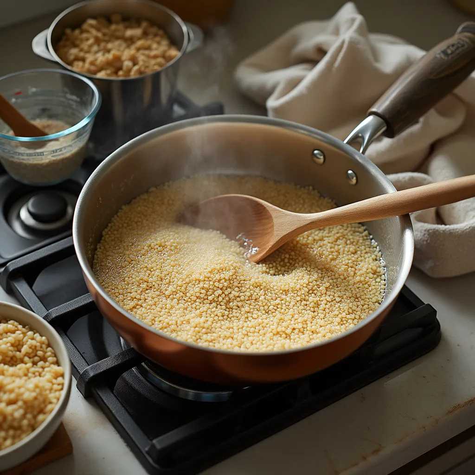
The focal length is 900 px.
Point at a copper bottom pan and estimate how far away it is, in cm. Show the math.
Position in the image: (239, 158)
Endpoints: (78, 201), (410, 255)
Span in pixels = √((410 − 78)² + (255 − 201)²) = 336 px
Physical span ≈ 28.7 cm
Depth = focal length × physical span / span in pixels = 900 × 28.7 / 336 = 76.9 cm
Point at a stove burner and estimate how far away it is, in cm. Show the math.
Position in the image: (183, 383)
Endpoints: (122, 348), (228, 399)
Span in pixels = √((228 − 122)² + (399 − 348)²) = 118 px
Physical span ≈ 9.0 cm
Depth = focal length × physical span / span in pixels = 900 × 9.0 / 118 = 68.6 cm
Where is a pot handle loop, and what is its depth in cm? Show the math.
Position in the image: (41, 46)
Endpoints: (38, 33), (48, 60)
Span in pixels = √((48 − 38)² + (60 − 33)²) = 29 px
Physical span ≈ 2.7 cm
Depth = focal length × physical span / span in pixels = 900 × 2.7 / 29 = 83.8 cm
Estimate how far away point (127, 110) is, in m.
0.841
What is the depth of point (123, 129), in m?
0.861
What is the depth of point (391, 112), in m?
0.767
